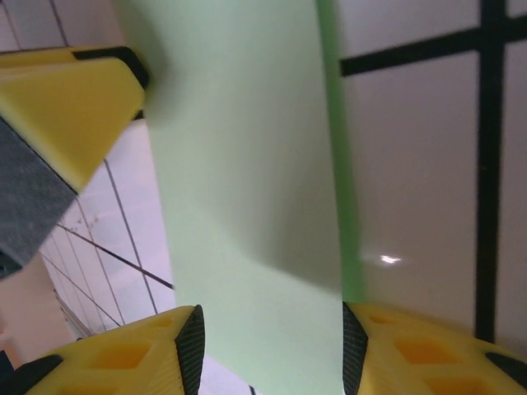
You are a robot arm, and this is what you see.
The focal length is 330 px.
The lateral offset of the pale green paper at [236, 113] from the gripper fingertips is 1.1 cm left.
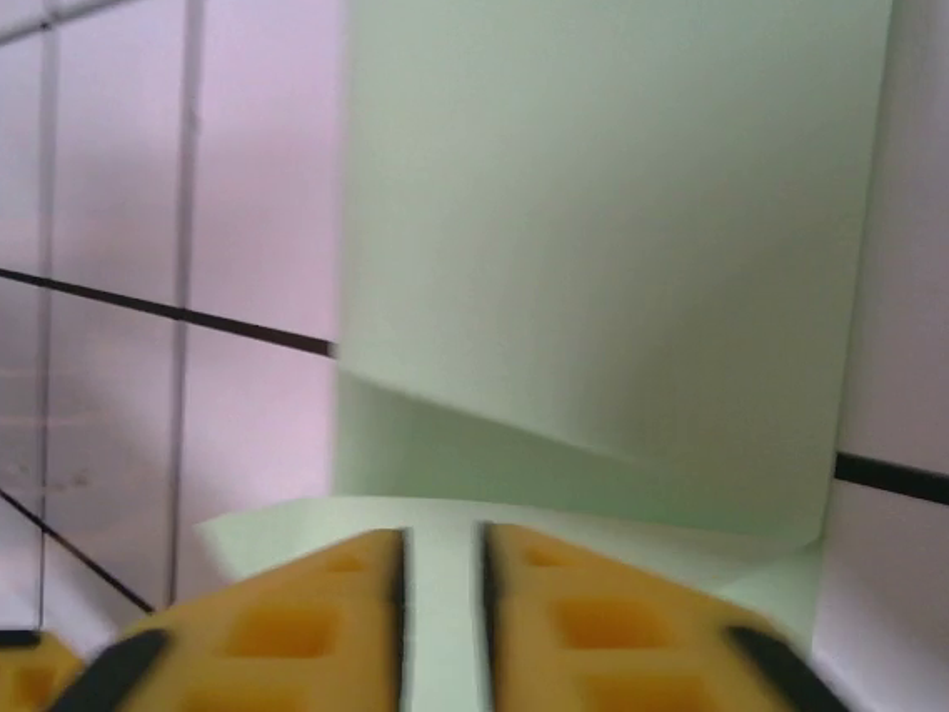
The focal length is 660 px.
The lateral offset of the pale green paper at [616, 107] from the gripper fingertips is 2.9 cm right.
